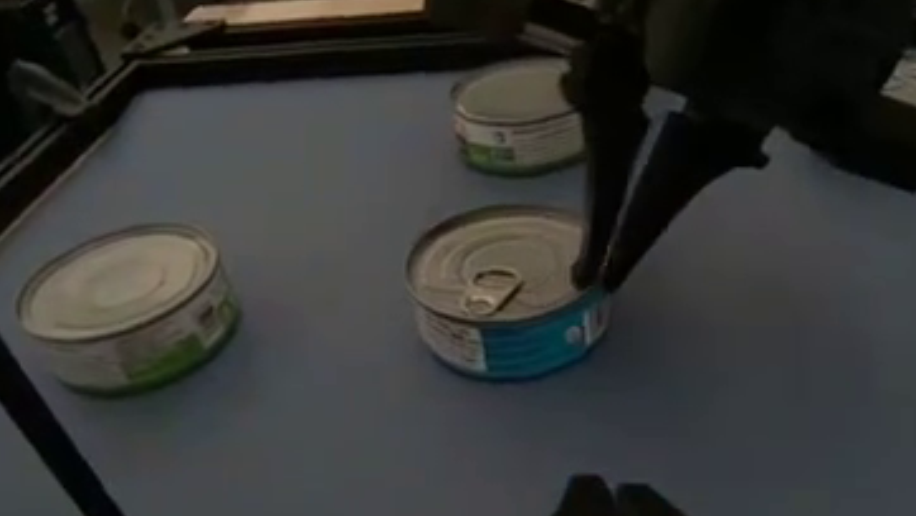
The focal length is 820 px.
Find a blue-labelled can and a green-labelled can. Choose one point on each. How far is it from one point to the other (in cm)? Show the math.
Blue-labelled can: pixel (509, 325), depth ≈ 31.3 cm
Green-labelled can: pixel (127, 304), depth ≈ 33.8 cm
Offset across the image ≈ 16.0 cm
Depth offset = 33.8 - 31.3 = 2.5 cm
Total distance = √(offset across the image² + depth offset²) = √(16.0² + 2.5²) = 16.2 cm
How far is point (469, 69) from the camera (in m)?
0.573
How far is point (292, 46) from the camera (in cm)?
60.0
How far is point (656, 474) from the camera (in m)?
0.290
